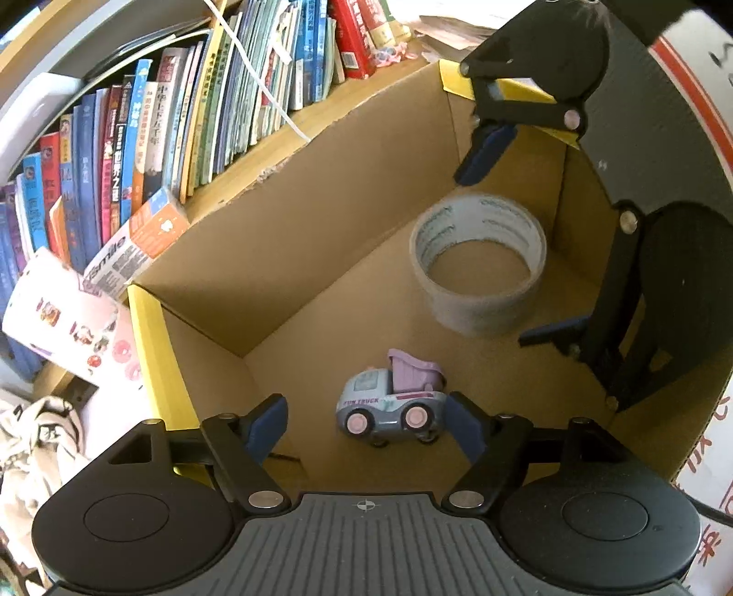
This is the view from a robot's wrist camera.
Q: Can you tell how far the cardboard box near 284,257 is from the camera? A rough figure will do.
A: Around 22 centimetres
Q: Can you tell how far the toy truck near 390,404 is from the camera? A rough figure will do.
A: Around 17 centimetres
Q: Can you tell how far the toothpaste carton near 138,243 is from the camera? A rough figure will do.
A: Around 29 centimetres
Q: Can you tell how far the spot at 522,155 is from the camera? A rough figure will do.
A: Around 18 centimetres
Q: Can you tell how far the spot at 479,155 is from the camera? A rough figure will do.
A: Around 15 centimetres
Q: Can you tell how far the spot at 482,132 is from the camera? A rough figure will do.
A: Around 14 centimetres
